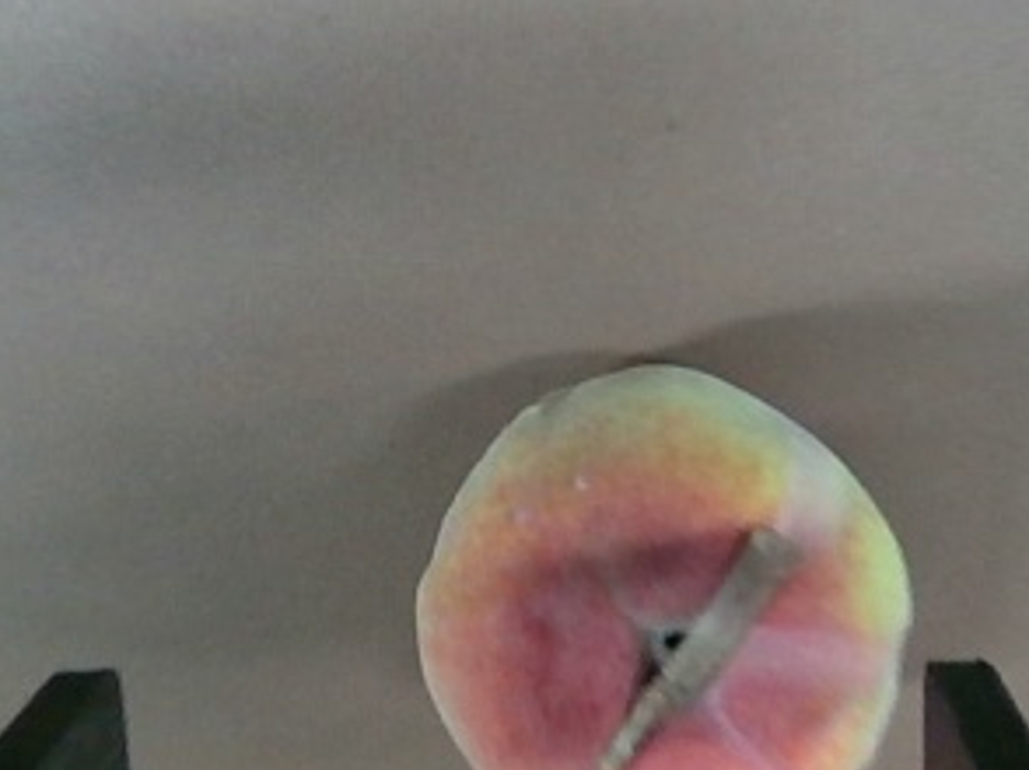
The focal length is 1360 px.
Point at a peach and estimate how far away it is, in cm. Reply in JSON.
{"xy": [666, 596], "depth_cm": 20.3}
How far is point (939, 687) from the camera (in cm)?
14.2
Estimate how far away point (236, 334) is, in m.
0.264
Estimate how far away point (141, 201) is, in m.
0.260
